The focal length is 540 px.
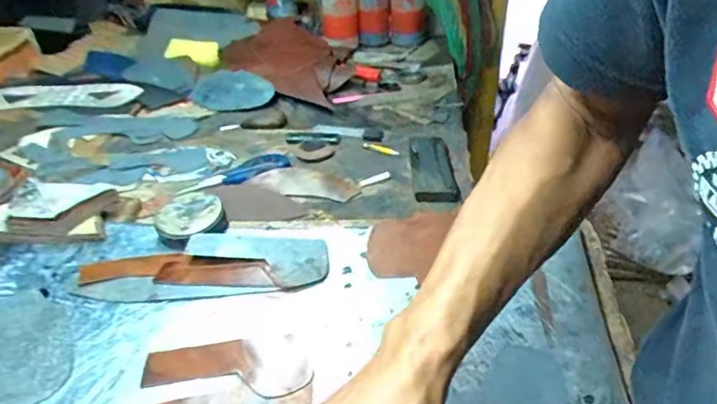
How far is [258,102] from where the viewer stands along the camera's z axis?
95.5cm

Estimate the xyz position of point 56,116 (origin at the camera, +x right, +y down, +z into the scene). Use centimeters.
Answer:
(-50.4, -14.3, 89.5)

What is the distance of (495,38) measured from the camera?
4.179 feet

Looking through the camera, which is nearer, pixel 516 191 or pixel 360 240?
pixel 516 191

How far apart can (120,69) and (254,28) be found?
288 mm

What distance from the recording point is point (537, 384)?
421mm

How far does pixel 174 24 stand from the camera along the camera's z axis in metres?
1.12

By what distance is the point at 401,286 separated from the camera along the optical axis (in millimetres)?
519

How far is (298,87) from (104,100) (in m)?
0.34

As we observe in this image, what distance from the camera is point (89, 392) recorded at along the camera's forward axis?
45.2 cm

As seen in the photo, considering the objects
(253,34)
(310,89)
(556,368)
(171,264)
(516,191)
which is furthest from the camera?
(253,34)

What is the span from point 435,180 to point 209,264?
11.99 inches

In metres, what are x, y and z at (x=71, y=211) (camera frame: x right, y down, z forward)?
(-0.327, 0.011, 0.610)

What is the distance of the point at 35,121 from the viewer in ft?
2.99

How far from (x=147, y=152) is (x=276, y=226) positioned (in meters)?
0.31

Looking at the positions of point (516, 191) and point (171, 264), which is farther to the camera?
point (171, 264)

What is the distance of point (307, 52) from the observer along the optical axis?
40.72 inches

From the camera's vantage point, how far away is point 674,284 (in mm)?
1589

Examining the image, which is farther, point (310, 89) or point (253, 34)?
point (253, 34)

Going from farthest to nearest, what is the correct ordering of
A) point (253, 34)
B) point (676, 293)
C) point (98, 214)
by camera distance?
point (676, 293), point (253, 34), point (98, 214)

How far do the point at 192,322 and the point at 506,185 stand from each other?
31.7 centimetres

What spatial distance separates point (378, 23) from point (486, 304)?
91.0 centimetres

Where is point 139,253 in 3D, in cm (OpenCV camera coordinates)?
(-24.4, 5.7, 59.7)
